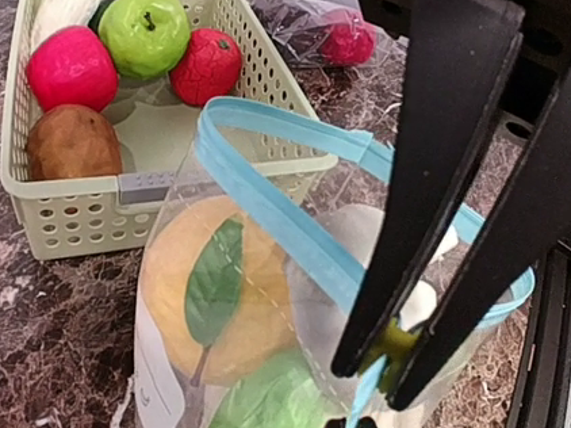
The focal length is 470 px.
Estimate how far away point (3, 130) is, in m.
0.21
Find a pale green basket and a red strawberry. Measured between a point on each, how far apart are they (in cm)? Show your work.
Pale green basket: at (123, 201), depth ≈ 22.7 cm
Red strawberry: at (207, 64), depth ≈ 37.1 cm
Difference across the image ≈ 11.2 cm
Depth difference = 37.1 - 22.7 = 14.4 cm
Total distance = √(difference across the image² + depth difference²) = √(11.2² + 14.4²) = 18.2 cm
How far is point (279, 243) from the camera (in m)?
0.13
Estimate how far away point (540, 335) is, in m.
0.38
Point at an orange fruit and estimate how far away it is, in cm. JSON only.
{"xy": [172, 270], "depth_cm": 15.0}
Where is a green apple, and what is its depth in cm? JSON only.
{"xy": [142, 26], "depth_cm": 32.0}
